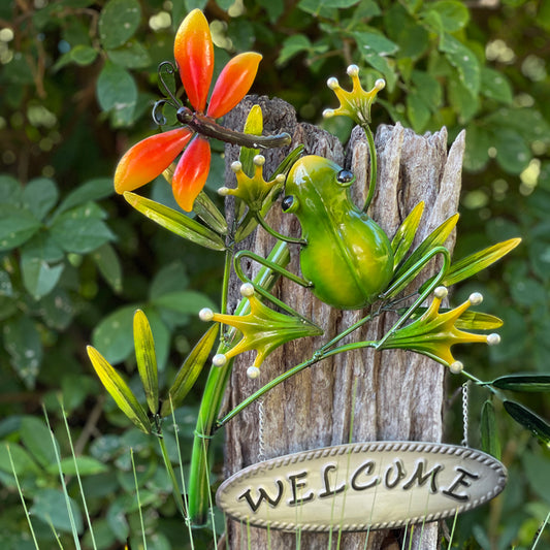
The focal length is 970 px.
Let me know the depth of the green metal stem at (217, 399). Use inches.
roughly 29.7 in
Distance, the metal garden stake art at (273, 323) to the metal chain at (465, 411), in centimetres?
roughly 16.8 cm
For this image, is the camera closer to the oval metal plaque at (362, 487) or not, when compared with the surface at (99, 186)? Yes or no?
yes
